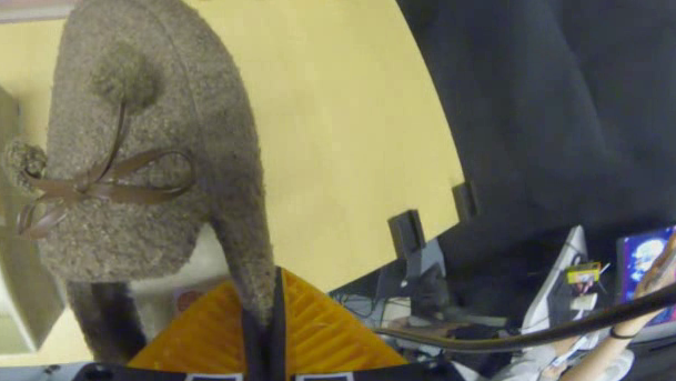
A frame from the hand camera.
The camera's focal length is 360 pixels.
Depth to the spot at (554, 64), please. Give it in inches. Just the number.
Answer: 34.5
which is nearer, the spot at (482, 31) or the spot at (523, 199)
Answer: spot at (482, 31)
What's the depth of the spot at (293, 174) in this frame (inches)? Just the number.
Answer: 19.1
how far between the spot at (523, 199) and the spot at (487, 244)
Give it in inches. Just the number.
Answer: 11.8
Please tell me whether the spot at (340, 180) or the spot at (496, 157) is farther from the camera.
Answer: spot at (496, 157)
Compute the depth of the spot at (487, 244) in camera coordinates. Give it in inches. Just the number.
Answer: 54.6
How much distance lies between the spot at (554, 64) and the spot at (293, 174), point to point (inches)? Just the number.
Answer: 35.1
